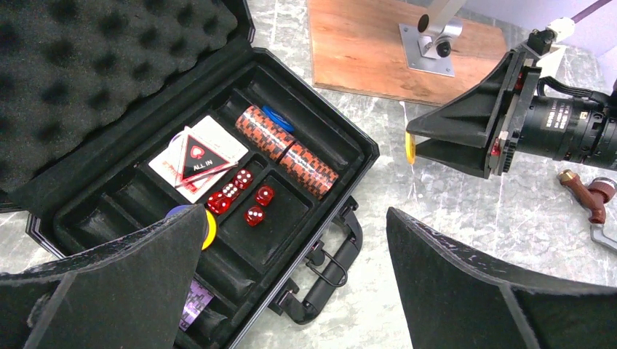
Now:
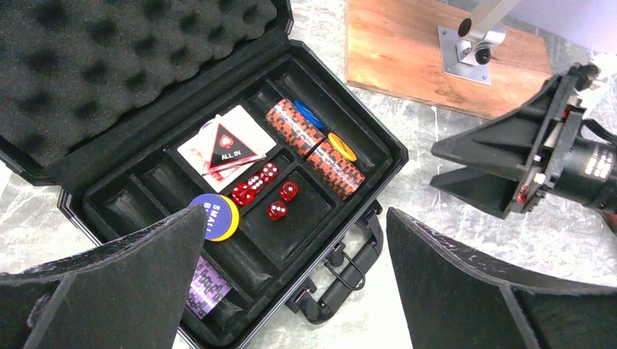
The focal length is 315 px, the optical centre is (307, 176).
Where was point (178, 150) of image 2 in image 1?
[149, 164]
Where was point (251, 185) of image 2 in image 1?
[226, 193]
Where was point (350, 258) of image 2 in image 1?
[331, 256]
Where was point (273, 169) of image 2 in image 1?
[247, 176]
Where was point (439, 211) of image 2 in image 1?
[416, 202]
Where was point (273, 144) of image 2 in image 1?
[245, 150]
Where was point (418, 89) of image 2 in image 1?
[385, 86]
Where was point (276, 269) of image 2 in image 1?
[257, 274]
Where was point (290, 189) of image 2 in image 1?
[266, 193]
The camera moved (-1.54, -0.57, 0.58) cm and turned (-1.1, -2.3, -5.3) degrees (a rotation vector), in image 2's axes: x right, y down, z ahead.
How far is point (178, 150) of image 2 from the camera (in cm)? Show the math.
In image 1: (149, 164)
Lens distortion: small
With the camera's turn undone = (149, 164) rotated by (1.1, 2.3, 5.3) degrees = (166, 145)
Parallax in x = 166 - 178 = -12 px
Pixels from centre = 166 - 307 = -141 px
Depth = (focal length * move right - pixels from centre * move ahead) / parallax = (315 * (-1.54) - (-141) * 0.58) / (-12) = (-485.1 - (-81.78)) / (-12) = -403.32 / (-12) = 33.6 cm
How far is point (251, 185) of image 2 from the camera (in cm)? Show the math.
In image 1: (226, 193)
Lens distortion: small
With the camera's turn undone = (226, 193) rotated by (1.1, 2.3, 5.3) degrees = (238, 180)
Parallax in x = 238 - 251 = -13 px
Pixels from centre = 238 - 307 = -69 px
Depth = (focal length * move right - pixels from centre * move ahead) / parallax = (315 * (-1.54) - (-69) * 0.58) / (-13) = (-485.1 - (-40.02)) / (-13) = -445.08 / (-13) = 34.2 cm
